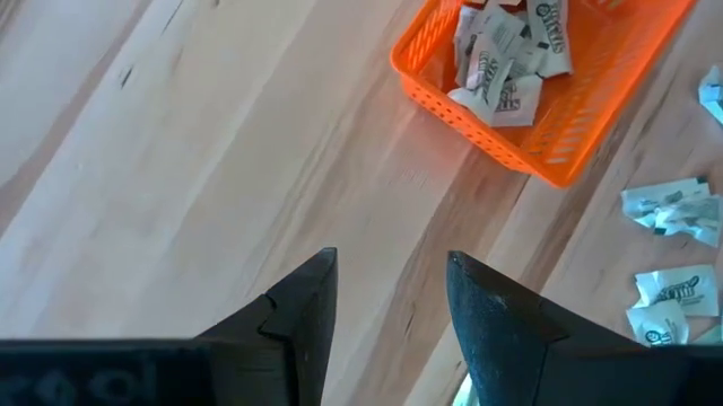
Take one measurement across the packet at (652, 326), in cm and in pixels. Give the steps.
Real size ~ 3.4 cm
Edges: (633, 331), (685, 320)
Apparent size = sqrt((685 - 633)**2 + (331 - 320)**2) = 53 px
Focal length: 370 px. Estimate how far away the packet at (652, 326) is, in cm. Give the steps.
Distance from the camera = focal length * real size / apparent size = 370 * 3.4 / 53 = 23.7 cm
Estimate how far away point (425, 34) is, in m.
0.199
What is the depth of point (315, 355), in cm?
8.1
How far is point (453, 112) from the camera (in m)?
0.194
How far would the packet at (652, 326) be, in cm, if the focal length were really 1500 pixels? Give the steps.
Distance from the camera = focal length * real size / apparent size = 1500 * 3.4 / 53 = 96.2 cm
